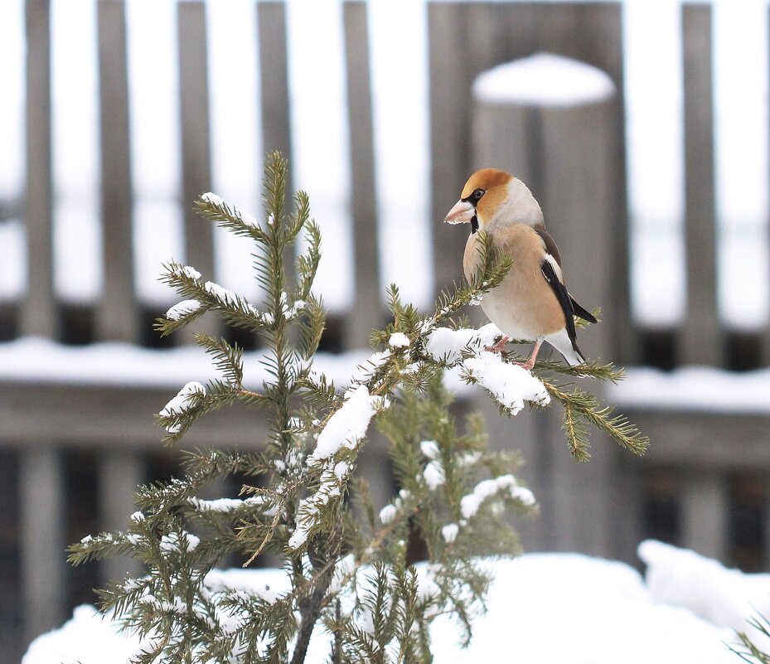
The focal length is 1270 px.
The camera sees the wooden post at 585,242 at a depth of 170.4 centimeters.
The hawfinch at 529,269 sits 104.0 centimeters from the camera.
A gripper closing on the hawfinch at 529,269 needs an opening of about 7.6 centimeters.
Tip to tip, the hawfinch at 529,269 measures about 17.5 centimeters.
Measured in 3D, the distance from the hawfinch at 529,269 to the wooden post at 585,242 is 68.5 centimeters.
